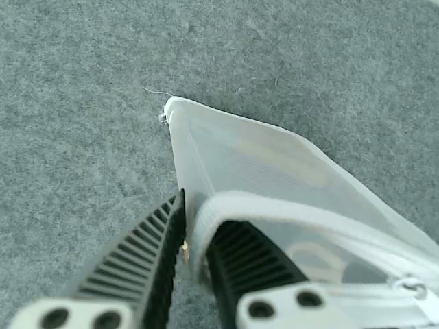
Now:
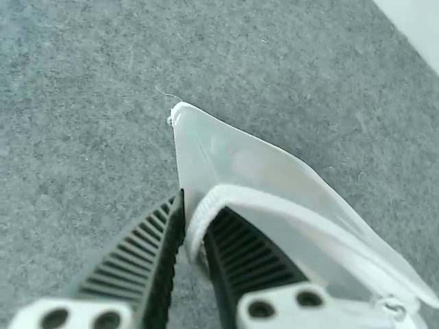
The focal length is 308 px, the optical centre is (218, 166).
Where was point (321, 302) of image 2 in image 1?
on the gripper
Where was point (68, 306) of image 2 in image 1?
on the gripper
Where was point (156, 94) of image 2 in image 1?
[26, 90]
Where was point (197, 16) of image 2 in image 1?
out of view
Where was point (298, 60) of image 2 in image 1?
out of view
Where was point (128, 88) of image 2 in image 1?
out of view
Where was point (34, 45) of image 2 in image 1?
out of view
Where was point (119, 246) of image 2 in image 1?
on the gripper
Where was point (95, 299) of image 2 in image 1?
on the gripper
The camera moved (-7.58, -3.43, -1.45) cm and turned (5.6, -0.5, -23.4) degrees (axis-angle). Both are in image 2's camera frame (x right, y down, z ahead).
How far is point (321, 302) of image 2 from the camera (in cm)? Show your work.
Same point in image 1: it moves with the camera, so can't triangulate
Estimated depth: about 7.1 cm
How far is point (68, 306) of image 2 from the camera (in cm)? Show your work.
Same point in image 1: it moves with the camera, so can't triangulate
Estimated depth: about 7.1 cm
